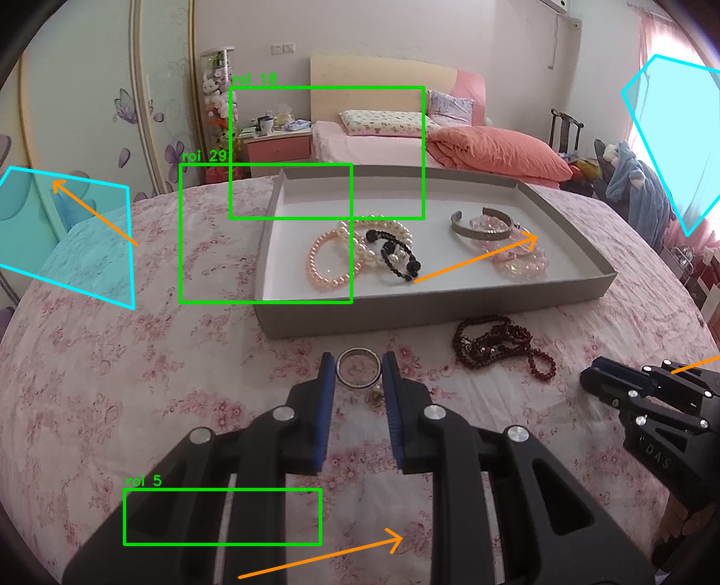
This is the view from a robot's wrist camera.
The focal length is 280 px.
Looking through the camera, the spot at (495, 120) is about 2.051 metres away.
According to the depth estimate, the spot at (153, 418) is 0.119 metres from the camera.
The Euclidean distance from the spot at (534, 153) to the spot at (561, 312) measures 1.302 metres.
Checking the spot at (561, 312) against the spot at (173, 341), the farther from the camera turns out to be the spot at (561, 312).
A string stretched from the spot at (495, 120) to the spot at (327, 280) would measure 2.833 metres.
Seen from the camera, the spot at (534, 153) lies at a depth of 1.038 metres.
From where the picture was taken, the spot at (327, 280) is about 0.199 metres away.
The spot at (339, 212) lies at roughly 0.278 metres from the camera.
